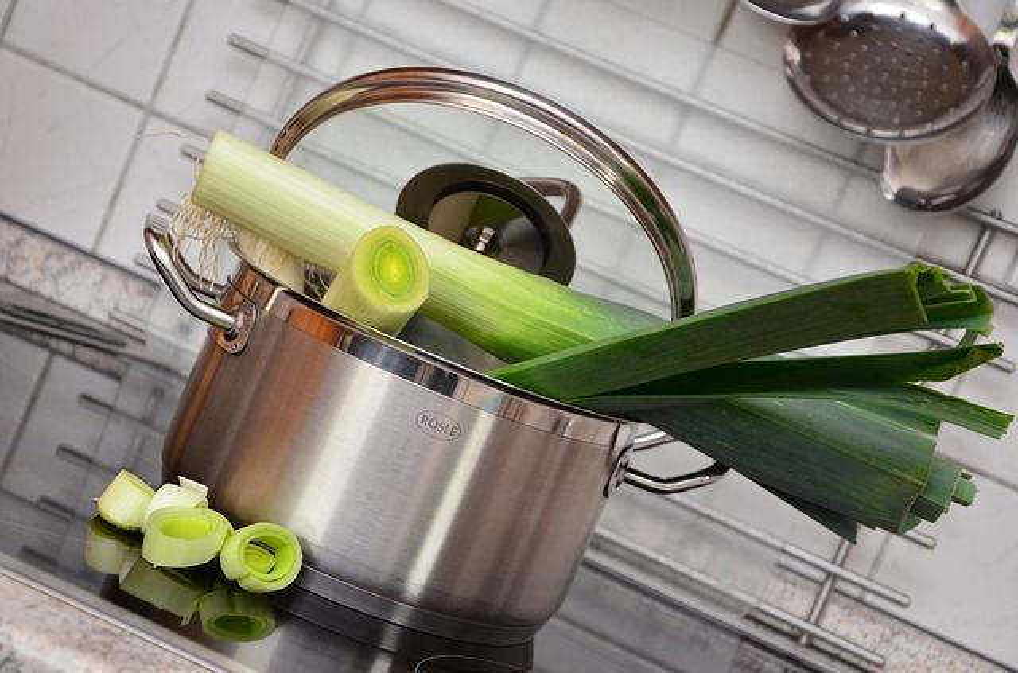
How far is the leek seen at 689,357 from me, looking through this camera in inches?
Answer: 40.9 inches
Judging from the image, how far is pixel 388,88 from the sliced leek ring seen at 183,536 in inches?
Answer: 11.3 inches
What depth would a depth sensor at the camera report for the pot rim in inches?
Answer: 41.0 inches
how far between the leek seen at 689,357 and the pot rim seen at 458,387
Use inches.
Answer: 4.3 inches
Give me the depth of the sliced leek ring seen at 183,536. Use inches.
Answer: 40.7 inches
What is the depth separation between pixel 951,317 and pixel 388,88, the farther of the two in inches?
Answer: 6.9 inches
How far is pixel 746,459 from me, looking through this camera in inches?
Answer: 43.7 inches
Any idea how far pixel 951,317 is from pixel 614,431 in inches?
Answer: 7.7 inches
